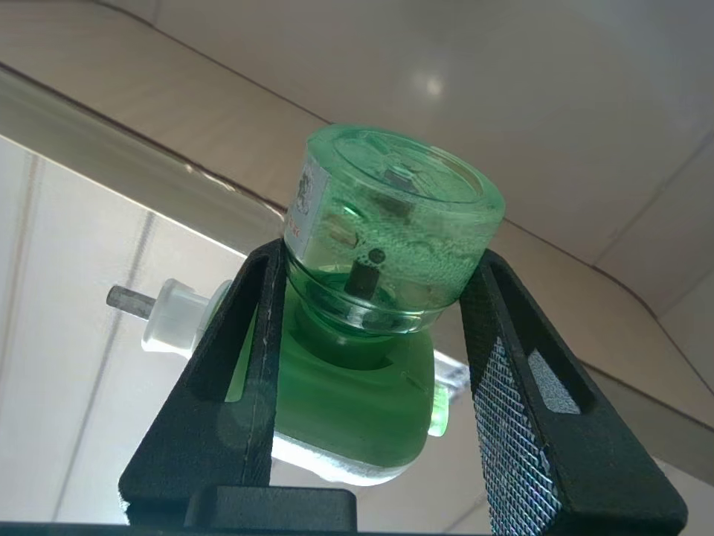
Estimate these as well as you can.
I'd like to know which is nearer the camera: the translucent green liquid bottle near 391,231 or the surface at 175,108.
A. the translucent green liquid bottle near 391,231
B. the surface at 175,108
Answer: A
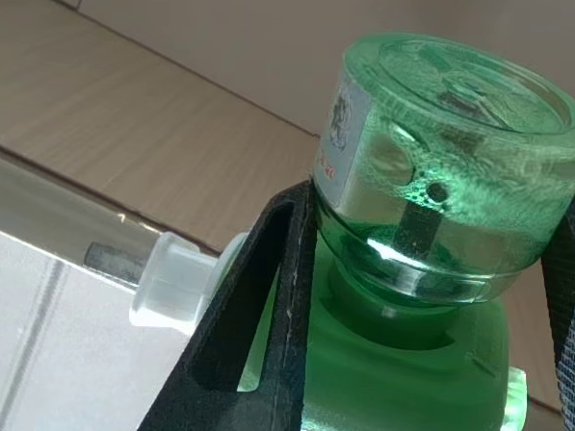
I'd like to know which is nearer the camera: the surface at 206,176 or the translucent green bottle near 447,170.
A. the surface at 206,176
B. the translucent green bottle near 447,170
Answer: B
